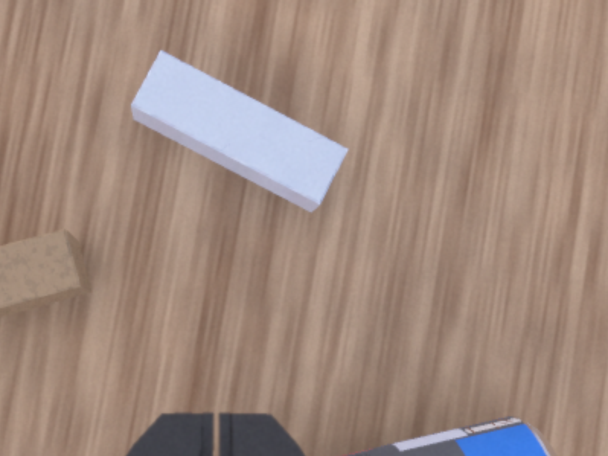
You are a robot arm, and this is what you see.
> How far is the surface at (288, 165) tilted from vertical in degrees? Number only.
90
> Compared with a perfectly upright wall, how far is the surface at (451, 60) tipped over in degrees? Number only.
90
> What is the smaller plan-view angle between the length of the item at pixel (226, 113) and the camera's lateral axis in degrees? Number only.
27
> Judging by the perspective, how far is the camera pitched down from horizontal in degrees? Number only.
79
